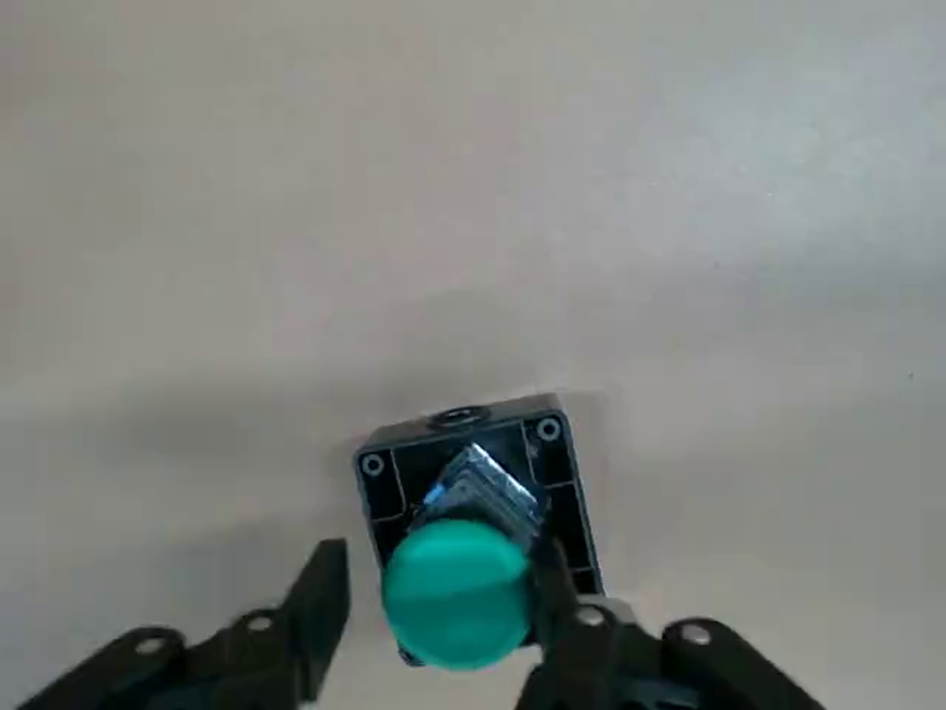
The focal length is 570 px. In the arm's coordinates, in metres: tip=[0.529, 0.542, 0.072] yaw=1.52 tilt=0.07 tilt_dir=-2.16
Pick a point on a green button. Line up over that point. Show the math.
Green button: at (457, 593)
Where the gripper would land: (443, 558)
Offset right in the image ≈ 0.006 m
Offset up in the image ≈ -0.002 m
Image right, in the arm's axes = (cos(yaw), sin(yaw)) = (cos(1.52), sin(1.52)) = (0.051, 0.999)
Image up, in the arm's axes = (-sin(yaw), cos(yaw)) = (-0.999, 0.051)
Move = offset right × image right + offset up × image up = 0.006 × (0.051, 0.999) + (-0.002) × (-0.999, 0.051) = (0.002, 0.006) m
Target = tip + move = (0.529, 0.542) + (0.002, 0.006) = (0.531, 0.548) m
Length of the move = √(0.002² + 0.006²) = 0.006 m
Lined up already (within 0.02 m)? 0.006 < 0.02, so yes
